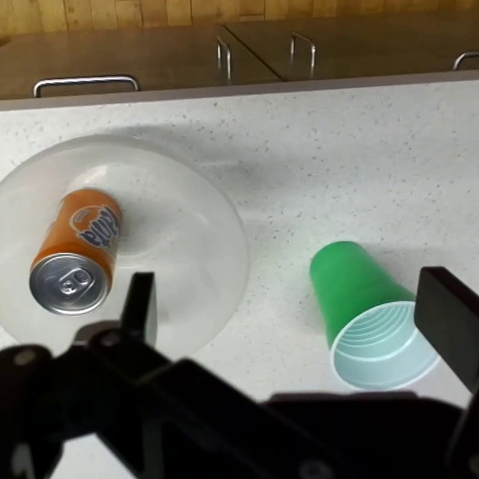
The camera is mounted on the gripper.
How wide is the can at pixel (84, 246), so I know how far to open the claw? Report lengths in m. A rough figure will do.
0.05 metres

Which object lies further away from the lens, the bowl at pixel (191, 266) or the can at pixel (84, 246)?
the bowl

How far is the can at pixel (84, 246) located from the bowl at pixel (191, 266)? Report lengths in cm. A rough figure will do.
14 centimetres

